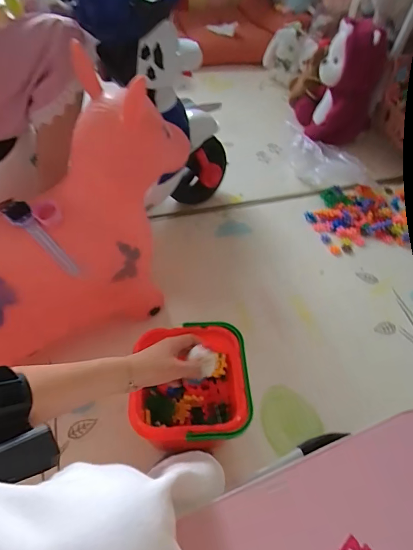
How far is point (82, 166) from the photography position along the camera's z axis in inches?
24.58

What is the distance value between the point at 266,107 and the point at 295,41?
9.36 inches

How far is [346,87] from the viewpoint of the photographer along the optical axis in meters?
1.132

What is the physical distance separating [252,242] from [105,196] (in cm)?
43.8

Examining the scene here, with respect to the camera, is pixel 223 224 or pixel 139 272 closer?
pixel 139 272

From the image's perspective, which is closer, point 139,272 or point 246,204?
point 139,272

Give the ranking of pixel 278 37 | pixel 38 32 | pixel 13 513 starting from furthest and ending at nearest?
pixel 278 37
pixel 38 32
pixel 13 513

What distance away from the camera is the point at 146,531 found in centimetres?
22.1

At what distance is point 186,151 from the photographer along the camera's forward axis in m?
0.695

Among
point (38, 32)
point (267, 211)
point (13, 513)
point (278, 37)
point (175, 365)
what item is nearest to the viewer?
point (13, 513)

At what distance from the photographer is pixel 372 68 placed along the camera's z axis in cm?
109.1

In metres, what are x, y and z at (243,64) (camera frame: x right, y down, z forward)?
(0.158, -0.888, 1.566)

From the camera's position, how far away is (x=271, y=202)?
1.071m

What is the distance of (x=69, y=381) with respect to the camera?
0.373 m

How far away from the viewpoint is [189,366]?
479 millimetres

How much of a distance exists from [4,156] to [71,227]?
245 mm

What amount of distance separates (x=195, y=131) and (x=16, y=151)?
40.1 cm

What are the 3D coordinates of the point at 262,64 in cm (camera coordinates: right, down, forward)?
(23.0, -85.9, 151.9)

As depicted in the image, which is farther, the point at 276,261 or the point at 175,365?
the point at 276,261

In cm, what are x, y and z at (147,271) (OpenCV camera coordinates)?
(-11.7, -0.7, 73.9)

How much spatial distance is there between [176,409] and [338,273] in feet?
1.718

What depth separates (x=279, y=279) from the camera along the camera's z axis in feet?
2.923

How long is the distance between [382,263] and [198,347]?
2.075 feet
